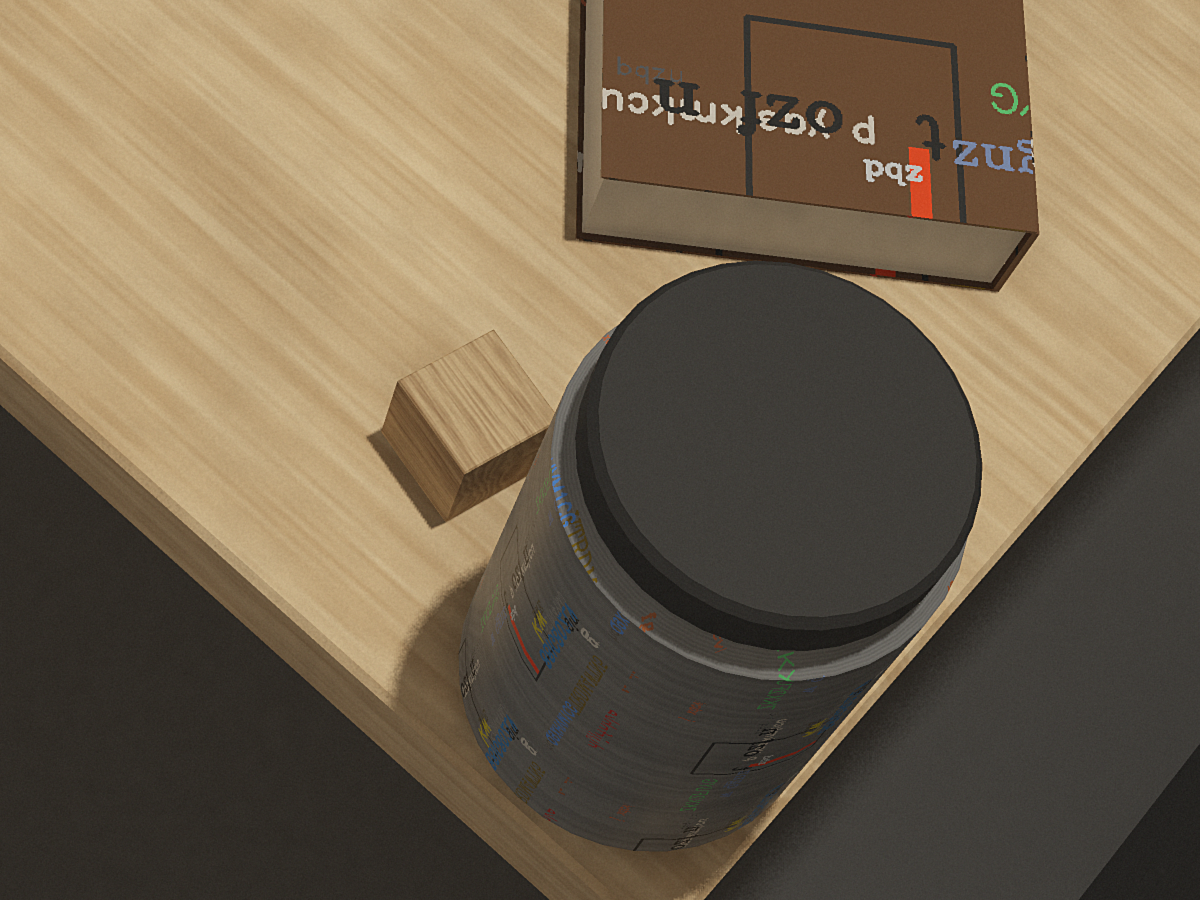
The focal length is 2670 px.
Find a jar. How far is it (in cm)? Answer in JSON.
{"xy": [717, 553], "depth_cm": 51.9}
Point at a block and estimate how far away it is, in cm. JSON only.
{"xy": [467, 424], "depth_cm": 64.5}
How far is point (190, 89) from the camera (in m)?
0.70
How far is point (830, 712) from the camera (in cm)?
56.4
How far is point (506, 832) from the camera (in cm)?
64.5
